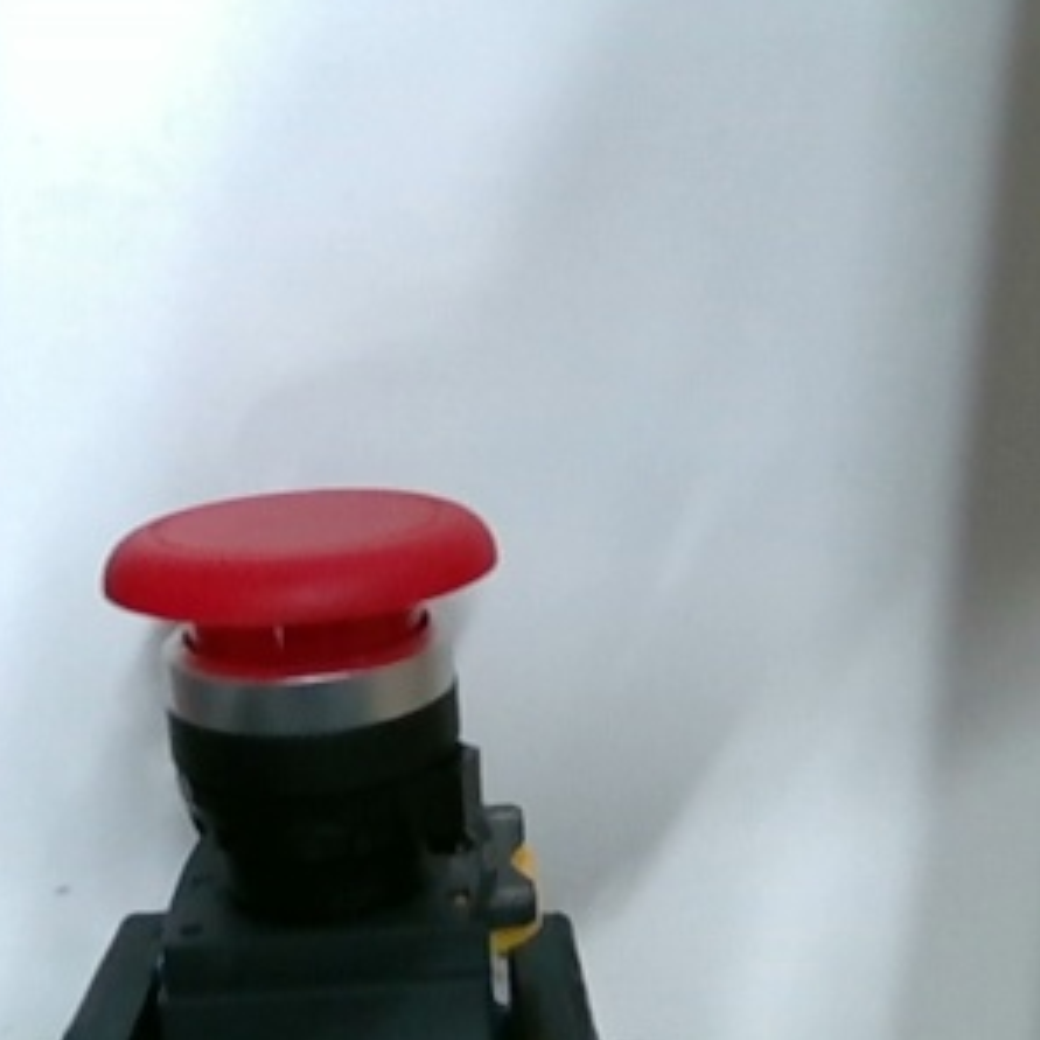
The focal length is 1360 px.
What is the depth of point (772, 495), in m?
0.184
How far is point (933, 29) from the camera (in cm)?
17.4
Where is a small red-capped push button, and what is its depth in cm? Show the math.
Position in the image: (281, 583)
Opposite edges: (106, 584), (463, 584)
Size in the image = 463 - 106 = 357 px
Actual size ~ 3.5 cm
Distance = focal length * actual size / size in the image = 1360 * 3.5 / 357 = 13.3 cm
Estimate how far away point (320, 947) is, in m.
0.130
